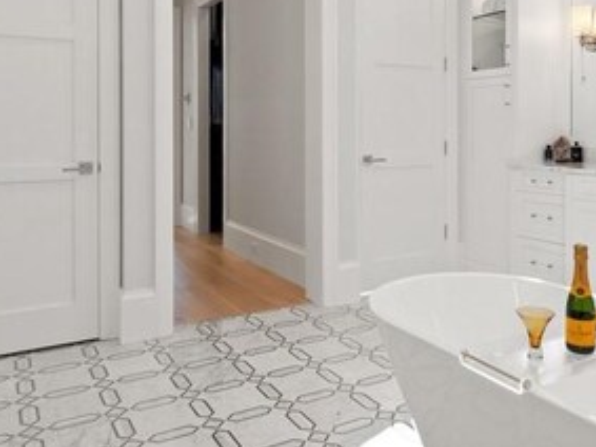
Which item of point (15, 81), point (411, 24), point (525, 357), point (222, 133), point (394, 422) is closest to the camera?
point (525, 357)

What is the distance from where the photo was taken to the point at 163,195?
333cm

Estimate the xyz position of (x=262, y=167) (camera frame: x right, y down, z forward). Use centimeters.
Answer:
(-27, -46, 486)

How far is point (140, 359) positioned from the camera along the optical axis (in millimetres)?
3148

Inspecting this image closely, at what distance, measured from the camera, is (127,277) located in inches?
132

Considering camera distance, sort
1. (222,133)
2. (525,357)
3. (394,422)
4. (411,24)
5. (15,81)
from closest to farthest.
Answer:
(525,357) < (394,422) < (15,81) < (411,24) < (222,133)

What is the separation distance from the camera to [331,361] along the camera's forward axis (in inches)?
120

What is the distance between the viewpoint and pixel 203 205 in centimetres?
645

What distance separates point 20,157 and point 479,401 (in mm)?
2540

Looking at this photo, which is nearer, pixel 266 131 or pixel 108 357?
pixel 108 357

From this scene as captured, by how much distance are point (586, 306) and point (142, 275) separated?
95.2 inches

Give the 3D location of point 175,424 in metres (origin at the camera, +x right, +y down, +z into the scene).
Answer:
(-0.44, 0.73, 2.50)

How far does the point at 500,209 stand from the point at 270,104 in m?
1.87

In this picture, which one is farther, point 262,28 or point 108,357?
point 262,28

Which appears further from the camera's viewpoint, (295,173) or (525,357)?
(295,173)

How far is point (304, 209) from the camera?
13.8 ft

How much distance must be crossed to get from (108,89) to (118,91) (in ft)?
0.18

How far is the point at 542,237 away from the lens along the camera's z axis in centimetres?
382

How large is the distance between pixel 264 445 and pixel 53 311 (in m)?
1.51

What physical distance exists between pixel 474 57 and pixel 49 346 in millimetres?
3206

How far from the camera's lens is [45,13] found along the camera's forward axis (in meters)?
3.05

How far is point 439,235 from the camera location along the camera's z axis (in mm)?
4448

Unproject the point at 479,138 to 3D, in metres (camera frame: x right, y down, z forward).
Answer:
(1.30, -0.62, 4.23)
